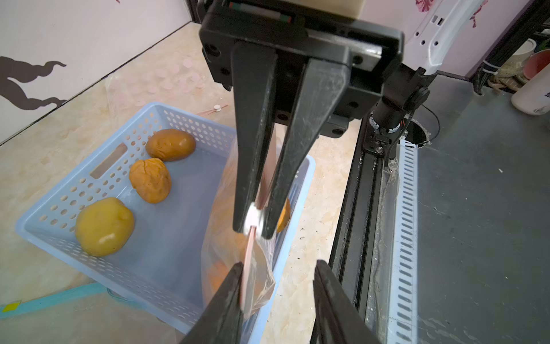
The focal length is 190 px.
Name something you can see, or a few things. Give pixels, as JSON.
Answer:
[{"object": "clear zipper bag", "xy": [223, 253]}]

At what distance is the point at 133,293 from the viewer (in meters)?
0.211

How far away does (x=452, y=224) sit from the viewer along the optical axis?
347mm

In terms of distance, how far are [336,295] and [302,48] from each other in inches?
3.80

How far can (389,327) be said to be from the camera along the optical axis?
26.6cm

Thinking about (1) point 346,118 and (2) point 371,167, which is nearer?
(1) point 346,118

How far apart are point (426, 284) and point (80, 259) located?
482 millimetres

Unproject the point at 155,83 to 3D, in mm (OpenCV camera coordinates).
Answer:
(-329, -205, 518)

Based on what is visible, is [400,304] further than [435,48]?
No

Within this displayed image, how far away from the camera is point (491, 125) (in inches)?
19.16

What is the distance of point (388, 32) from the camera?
0.090 m

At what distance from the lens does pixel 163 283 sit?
282mm

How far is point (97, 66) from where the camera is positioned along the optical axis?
0.557m

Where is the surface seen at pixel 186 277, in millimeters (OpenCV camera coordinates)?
(-137, 158, 288)

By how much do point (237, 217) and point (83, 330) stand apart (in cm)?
33.9

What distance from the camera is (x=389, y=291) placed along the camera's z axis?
0.949 feet

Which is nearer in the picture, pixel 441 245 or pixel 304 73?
pixel 304 73

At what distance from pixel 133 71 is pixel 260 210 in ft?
2.256
